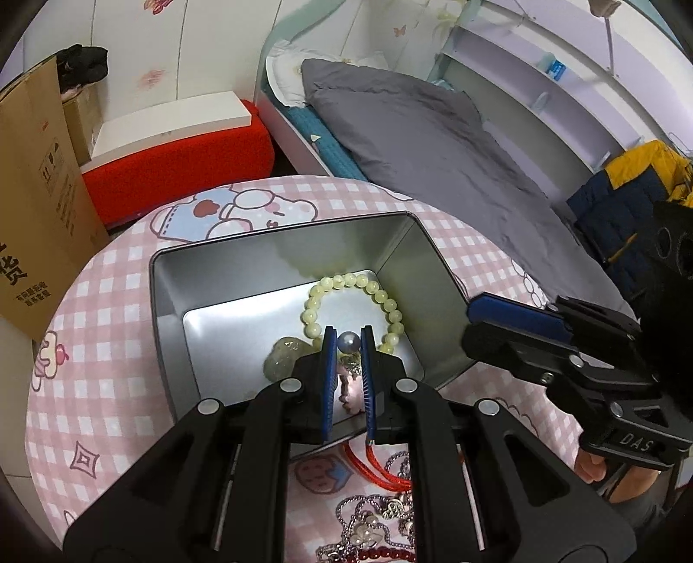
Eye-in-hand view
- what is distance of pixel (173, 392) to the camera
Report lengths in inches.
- 2.8 inches
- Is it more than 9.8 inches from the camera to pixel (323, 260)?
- No
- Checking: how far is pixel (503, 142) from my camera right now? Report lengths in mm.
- 1261 millimeters
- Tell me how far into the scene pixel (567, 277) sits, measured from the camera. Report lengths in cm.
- 67.5 centimeters
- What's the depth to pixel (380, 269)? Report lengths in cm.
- 19.1 centimeters
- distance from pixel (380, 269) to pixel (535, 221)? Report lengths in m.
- 0.907 meters
